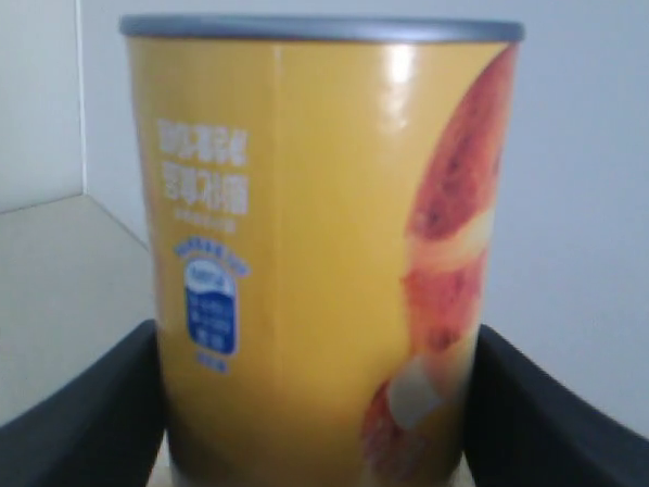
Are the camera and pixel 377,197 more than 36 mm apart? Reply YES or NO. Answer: YES
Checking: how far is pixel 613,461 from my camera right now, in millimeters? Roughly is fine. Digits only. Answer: 70
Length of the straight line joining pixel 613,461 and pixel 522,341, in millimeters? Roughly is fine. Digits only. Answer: 338
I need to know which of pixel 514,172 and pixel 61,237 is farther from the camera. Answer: pixel 61,237
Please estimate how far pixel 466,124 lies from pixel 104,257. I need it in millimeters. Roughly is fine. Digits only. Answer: 648
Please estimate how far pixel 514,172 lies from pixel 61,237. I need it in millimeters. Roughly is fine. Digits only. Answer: 553
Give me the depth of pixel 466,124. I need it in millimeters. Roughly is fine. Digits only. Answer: 71
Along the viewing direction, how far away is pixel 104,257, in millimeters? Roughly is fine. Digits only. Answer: 652
